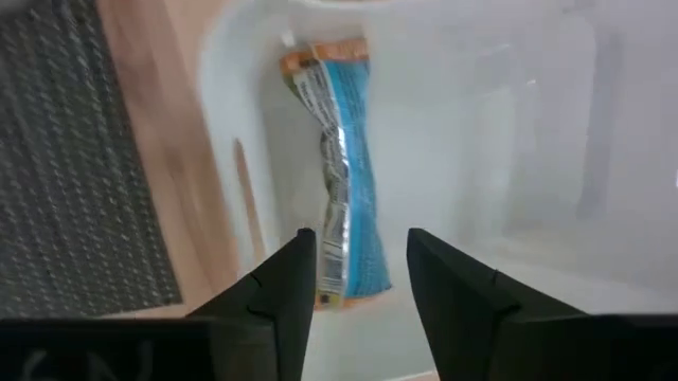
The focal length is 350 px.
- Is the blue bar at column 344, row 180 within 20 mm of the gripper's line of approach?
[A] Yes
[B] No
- A
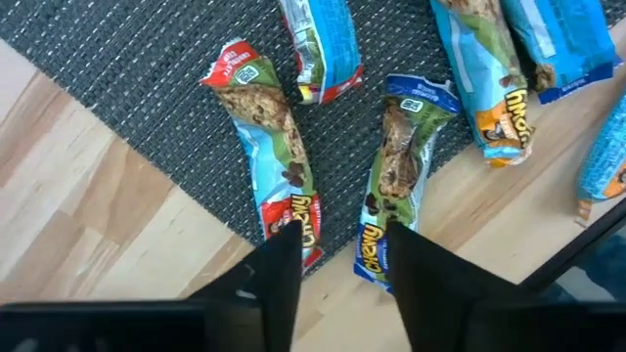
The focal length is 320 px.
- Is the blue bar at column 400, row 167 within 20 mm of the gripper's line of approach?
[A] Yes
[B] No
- B
